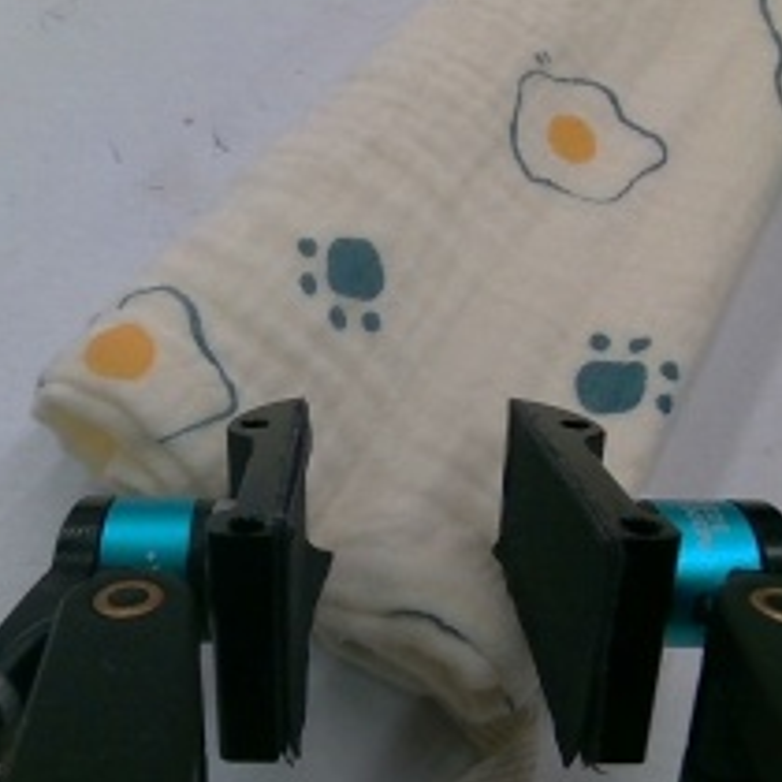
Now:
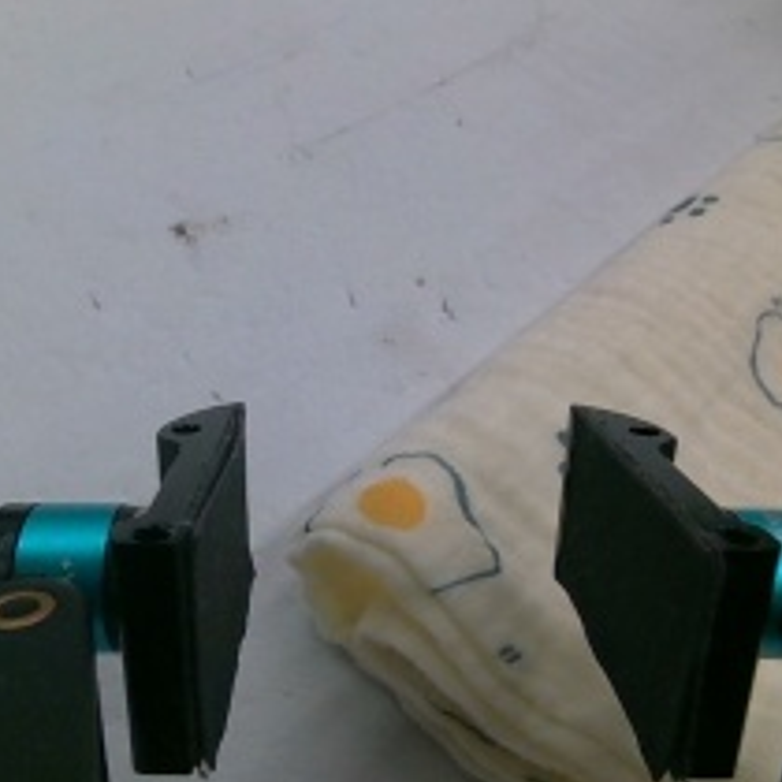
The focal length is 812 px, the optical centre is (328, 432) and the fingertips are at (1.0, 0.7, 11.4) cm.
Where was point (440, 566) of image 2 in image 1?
[168, 414]
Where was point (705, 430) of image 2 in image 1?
[460, 211]
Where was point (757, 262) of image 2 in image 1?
[521, 16]
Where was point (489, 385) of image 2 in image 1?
[230, 200]
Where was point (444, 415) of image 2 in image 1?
[184, 240]
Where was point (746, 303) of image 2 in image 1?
[507, 65]
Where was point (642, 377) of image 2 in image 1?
[394, 164]
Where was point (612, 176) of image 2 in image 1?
out of view
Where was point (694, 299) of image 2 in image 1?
[451, 68]
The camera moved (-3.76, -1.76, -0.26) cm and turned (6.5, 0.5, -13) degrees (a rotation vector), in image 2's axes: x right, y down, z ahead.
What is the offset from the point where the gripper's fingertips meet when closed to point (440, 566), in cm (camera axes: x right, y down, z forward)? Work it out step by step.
Same point in image 1: (168, 414)
Lens distortion: small
With the camera's turn undone = (168, 414) rotated by (-6.5, -0.5, 13) degrees = (158, 469)
Parallax in x = 158 - 440 = -282 px
Pixels from centre = 158 - 328 = -170 px
Depth = (focal length × move right - pixels from centre × move ahead) / parallax = (812 × (-3.76) - (-170) × (-0.26)) / (-282) = (-3053.12 - 44.2) / (-282) = -3097.32 / (-282) = 11.0 cm
Right of the camera = (x - centre x) × depth / focal length = (440 - 328) × 11.0 / 812 = 1.5 cm
Down from the camera = (y - centre y) × depth / focal length = (566 - 432) × 11.0 / 812 = 1.8 cm
From the fingertips = (right, down, depth) - fingertips = (1.5, 1.8, 11.0) - (1.0, 0.7, 11.4) = (0.5, 1.1, -0.4) cm
Between the fingers? yes
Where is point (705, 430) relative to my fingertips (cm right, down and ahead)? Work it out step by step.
Same point in image 1: (460, 211)
Lens distortion: small
With the camera's turn undone = (460, 211) rotated by (-6.5, -0.5, 13) degrees = (485, 340)
Parallax in x = 485 - 705 = -220 px
Pixels from centre = 485 - 328 = 157 px
Depth = (focal length × move right - pixels from centre × move ahead) / parallax = (812 × (-3.76) - 157 × (-0.26)) / (-220) = (-3053.12 - (-40.82)) / (-220) = -3012.3 / (-220) = 13.7 cm
Right of the camera = (x - centre x) × depth / focal length = (705 - 328) × 13.7 / 812 = 6.4 cm
Down from the camera = (y - centre y) × depth / focal length = (430 - 432) × 13.7 / 812 = 0.0 cm
From the fingertips = (right, down, depth) - fingertips = (6.4, 0.0, 13.7) - (1.0, 0.7, 11.4) = (5.4, -0.7, 2.3) cm
Between the fingers? no
